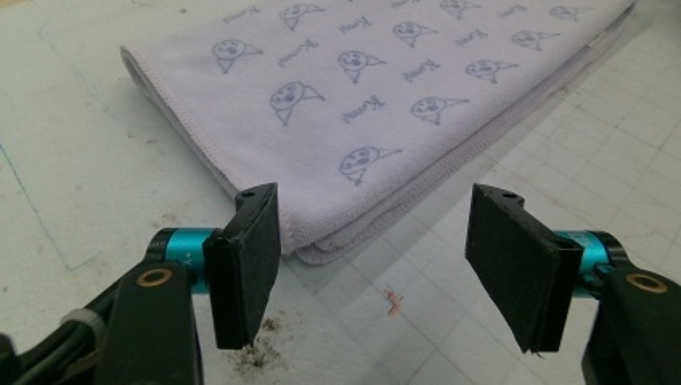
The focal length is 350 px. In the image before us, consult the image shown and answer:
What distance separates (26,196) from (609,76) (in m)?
0.351

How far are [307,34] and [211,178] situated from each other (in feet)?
0.373

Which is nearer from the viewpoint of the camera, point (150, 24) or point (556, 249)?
point (556, 249)

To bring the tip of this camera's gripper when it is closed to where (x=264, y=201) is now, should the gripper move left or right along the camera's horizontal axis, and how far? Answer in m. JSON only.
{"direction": "left", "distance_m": 0.029}

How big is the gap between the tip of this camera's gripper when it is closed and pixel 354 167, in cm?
4.8

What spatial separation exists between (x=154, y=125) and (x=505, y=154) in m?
0.197

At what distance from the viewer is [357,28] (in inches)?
9.04

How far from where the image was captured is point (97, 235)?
0.156 meters

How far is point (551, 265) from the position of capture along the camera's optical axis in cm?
6.9

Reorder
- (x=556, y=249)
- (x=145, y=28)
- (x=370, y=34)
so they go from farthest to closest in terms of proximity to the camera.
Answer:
(x=145, y=28) → (x=370, y=34) → (x=556, y=249)

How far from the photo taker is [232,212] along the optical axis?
0.165 meters

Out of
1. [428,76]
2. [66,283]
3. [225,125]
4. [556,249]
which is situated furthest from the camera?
[428,76]

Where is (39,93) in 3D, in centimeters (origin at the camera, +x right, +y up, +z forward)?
(-18.4, 6.0, 21.1)

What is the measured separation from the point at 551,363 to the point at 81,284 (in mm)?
188

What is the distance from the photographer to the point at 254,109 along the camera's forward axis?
0.182 metres

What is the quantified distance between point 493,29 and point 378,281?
19.5cm

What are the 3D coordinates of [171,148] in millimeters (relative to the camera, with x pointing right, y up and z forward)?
(-92, 24, 188)

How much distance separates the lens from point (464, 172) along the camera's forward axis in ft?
0.599

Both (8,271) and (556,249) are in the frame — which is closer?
(556,249)

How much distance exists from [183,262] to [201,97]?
13.3 centimetres

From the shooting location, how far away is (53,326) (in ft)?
0.436

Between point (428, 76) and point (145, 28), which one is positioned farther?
point (145, 28)

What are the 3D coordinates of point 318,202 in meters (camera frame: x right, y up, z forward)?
(-0.009, -0.004, 0.144)

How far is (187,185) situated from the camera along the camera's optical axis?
0.174 metres

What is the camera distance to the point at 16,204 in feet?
0.540

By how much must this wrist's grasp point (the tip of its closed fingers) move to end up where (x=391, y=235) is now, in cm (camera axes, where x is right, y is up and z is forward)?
(1.3, -1.2, 4.7)

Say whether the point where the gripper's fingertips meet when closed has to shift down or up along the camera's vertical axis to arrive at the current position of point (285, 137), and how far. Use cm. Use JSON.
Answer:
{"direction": "up", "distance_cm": 3.5}
